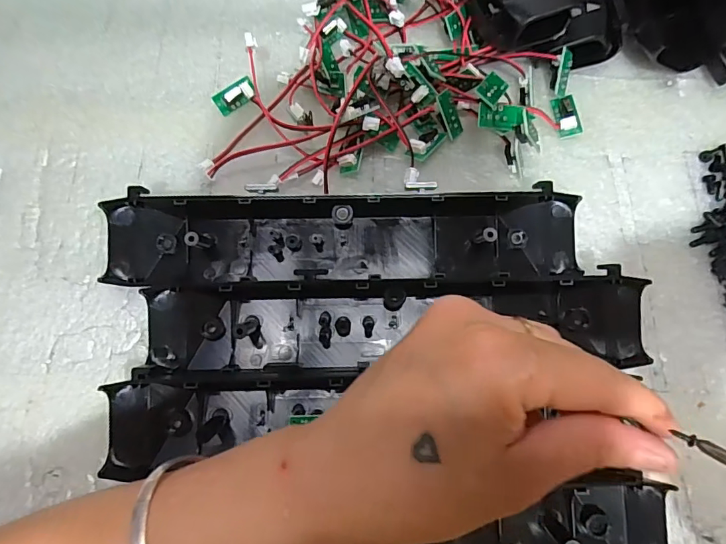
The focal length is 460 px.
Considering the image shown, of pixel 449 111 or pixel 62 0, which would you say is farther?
pixel 62 0

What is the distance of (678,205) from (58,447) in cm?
39.1

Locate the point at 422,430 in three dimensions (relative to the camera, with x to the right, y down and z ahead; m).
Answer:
(0.017, 0.046, 0.132)

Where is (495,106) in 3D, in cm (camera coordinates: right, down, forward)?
(7.8, -9.8, 26.9)

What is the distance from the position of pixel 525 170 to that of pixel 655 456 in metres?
0.195

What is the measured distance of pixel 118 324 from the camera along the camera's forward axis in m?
0.264

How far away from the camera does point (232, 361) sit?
256mm

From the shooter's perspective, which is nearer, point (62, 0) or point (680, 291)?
point (680, 291)

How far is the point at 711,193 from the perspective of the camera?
0.289m

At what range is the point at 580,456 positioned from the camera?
5.71 inches

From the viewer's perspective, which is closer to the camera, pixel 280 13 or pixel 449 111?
pixel 449 111

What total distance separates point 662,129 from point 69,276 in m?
0.389

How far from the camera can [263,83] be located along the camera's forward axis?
12.20 inches

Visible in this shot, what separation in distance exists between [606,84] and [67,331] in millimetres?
380

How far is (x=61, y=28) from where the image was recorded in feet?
1.057

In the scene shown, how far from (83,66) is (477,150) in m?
0.276

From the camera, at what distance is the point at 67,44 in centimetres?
31.9

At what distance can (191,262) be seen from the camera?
0.269 meters

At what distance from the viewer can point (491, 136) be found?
12.10 inches

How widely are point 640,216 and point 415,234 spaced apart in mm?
142

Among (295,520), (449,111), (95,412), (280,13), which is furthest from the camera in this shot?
(280,13)

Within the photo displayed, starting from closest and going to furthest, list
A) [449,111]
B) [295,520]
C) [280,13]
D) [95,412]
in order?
1. [295,520]
2. [95,412]
3. [449,111]
4. [280,13]

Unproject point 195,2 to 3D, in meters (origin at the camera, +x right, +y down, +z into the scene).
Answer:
(-0.123, -0.197, 0.333)
